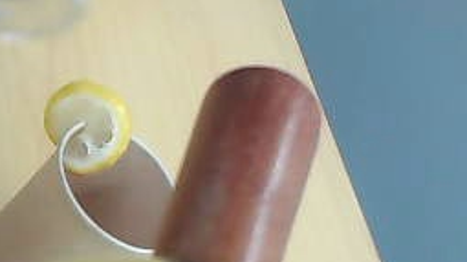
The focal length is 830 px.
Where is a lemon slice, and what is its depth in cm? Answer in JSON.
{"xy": [83, 103], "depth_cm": 39.4}
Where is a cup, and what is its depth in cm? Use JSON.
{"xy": [66, 213], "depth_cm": 36.1}
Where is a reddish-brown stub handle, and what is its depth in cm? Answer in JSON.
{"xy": [259, 125], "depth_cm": 11.2}
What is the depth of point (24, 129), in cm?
51.3
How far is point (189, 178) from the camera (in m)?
0.11
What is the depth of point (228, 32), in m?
0.82
